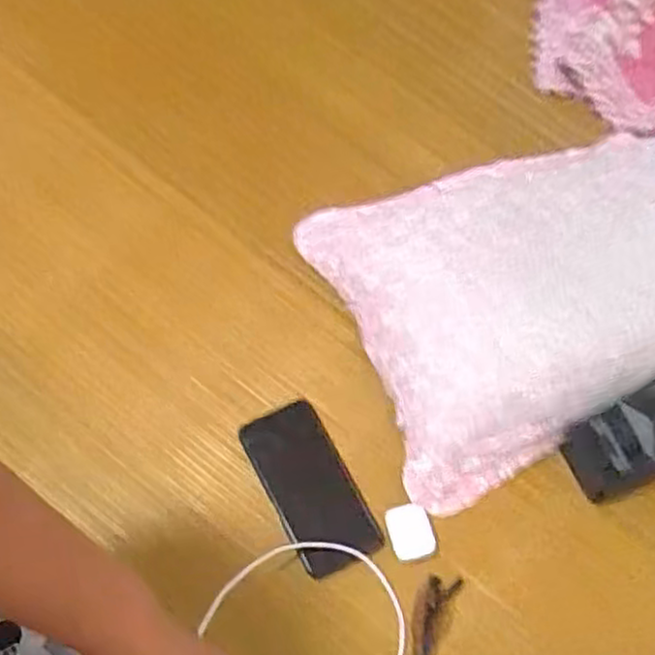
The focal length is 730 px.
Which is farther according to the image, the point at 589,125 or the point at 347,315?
the point at 589,125

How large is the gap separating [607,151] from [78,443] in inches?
24.13

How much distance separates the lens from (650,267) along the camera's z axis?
708 millimetres

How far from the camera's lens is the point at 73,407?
0.706m

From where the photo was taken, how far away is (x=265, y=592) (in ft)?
2.079

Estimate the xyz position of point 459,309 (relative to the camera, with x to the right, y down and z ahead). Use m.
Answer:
(0.119, -0.010, 0.686)

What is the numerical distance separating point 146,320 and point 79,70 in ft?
1.091

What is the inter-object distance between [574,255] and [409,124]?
30.2 cm

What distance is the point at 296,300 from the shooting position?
77.1 centimetres

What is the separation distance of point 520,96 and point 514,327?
36.6 centimetres

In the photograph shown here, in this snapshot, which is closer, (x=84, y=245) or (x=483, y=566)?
(x=483, y=566)

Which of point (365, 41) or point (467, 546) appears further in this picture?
point (365, 41)

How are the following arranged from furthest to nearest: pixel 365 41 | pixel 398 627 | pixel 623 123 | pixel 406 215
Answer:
1. pixel 365 41
2. pixel 623 123
3. pixel 406 215
4. pixel 398 627

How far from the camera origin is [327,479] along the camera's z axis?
673 mm

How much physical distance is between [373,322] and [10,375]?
0.361 m

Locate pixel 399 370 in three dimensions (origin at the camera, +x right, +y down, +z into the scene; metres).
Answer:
(0.067, 0.045, 0.692)

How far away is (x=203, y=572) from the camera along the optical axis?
2.032 ft

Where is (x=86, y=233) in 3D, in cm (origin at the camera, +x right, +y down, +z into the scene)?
(-25.6, -9.1, 82.1)

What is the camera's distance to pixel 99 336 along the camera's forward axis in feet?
2.462

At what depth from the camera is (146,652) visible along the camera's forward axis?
0.390 metres

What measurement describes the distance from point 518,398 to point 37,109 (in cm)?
61.9

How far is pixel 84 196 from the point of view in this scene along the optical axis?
847 mm

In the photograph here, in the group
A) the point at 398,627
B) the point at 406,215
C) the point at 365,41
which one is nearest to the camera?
the point at 398,627
